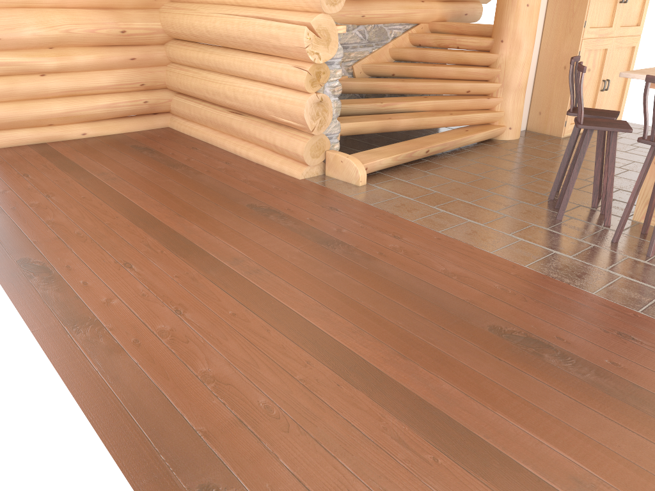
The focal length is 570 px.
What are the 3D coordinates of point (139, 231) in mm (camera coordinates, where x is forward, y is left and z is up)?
(4615, 1528, 117)

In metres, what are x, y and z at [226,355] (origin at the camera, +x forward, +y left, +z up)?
(3.08, 0.55, -0.60)

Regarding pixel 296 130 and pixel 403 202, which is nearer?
pixel 403 202

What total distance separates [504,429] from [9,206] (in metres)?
4.54

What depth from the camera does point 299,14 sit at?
554cm

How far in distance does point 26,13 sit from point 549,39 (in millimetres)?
6660

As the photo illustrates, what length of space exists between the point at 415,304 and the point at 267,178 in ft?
9.40

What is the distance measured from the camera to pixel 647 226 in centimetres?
477

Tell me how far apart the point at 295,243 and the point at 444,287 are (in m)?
1.24

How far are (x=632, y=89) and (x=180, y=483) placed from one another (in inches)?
426

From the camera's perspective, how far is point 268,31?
5713mm

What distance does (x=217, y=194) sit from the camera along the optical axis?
5.49 m

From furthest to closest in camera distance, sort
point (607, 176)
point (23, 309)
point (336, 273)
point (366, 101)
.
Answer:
point (366, 101)
point (607, 176)
point (336, 273)
point (23, 309)

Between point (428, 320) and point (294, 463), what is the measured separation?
138cm

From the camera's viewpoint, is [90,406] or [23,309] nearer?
[90,406]

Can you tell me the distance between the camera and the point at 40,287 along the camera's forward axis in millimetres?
3722

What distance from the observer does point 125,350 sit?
3101 millimetres

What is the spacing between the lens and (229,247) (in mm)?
4362

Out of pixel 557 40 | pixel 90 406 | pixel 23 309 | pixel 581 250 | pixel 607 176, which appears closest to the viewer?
pixel 90 406

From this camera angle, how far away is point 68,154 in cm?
665

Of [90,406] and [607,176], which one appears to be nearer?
[90,406]

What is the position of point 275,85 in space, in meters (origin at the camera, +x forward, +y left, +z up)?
(6.08, 0.56, 1.71)

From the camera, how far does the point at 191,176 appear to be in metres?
5.98
